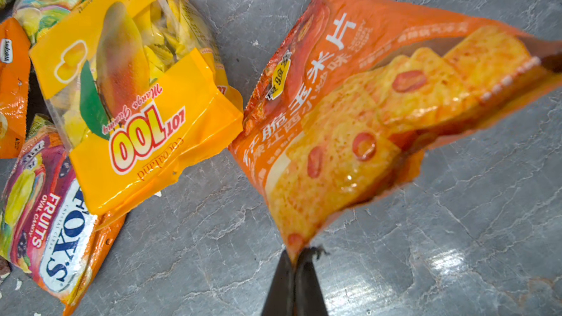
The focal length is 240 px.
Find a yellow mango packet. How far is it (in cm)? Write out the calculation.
Location: (146, 105)
Endpoints: (78, 7), (182, 171)
Size in pixels = √((182 - 78)² + (171 - 7)²) = 194 px
True size ≈ 15.4 cm
Distance from the camera = focal length × true size / size in pixels = 240 × 15.4 / 194 = 19.1 cm
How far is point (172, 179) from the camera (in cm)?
18.3
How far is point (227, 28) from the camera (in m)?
0.24
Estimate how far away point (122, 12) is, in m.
0.19
